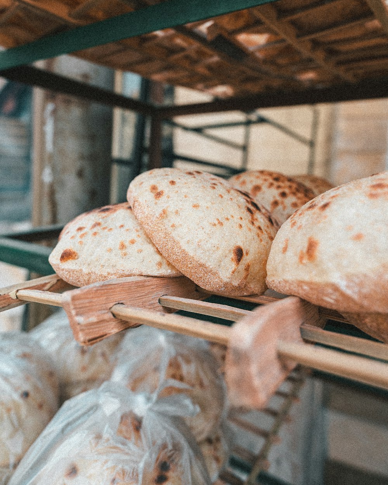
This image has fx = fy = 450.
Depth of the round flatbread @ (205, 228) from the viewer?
419 mm

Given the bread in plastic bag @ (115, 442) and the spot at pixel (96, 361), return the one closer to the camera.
the bread in plastic bag @ (115, 442)

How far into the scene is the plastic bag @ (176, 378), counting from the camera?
604 mm

